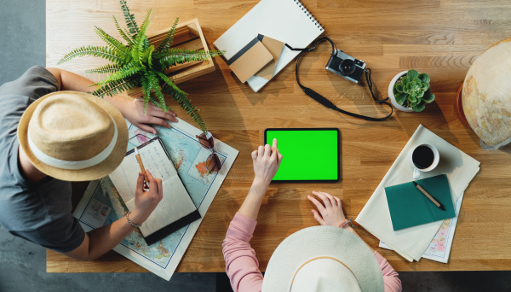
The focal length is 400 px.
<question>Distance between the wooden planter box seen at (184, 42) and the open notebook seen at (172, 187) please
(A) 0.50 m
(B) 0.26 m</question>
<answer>A</answer>
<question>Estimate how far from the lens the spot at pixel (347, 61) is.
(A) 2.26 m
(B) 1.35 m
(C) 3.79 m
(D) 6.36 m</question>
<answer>B</answer>
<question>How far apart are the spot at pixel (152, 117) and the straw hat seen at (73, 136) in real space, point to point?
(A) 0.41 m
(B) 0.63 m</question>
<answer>A</answer>
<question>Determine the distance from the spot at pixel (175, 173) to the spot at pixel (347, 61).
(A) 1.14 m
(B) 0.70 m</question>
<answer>B</answer>
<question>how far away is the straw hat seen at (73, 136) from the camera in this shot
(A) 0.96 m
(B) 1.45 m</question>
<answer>A</answer>
